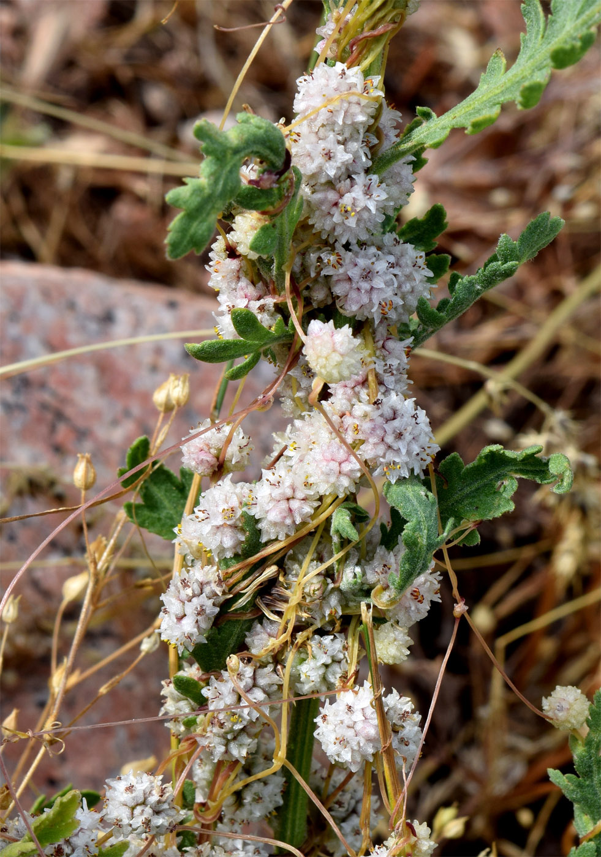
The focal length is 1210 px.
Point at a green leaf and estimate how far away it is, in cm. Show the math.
Position in the image: (481, 278)
Endpoints: (402, 338), (560, 218)
Apparent span = √((560 - 402)² + (338 - 218)²) = 198 px
True span ≈ 2.0 cm
Distance = focal length × true span / apparent span = 1210 × 2.0 / 198 = 12.2 cm
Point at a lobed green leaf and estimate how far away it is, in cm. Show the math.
Position in the image: (414, 528)
Endpoints: (410, 585), (412, 477)
Apparent span = √((412 - 410)² + (585 - 477)²) = 108 px
True span ≈ 1.0 cm
Distance = focal length × true span / apparent span = 1210 × 1.0 / 108 = 11.2 cm
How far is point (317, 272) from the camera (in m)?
0.120
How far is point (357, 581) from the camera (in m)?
0.121
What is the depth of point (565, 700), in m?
0.134
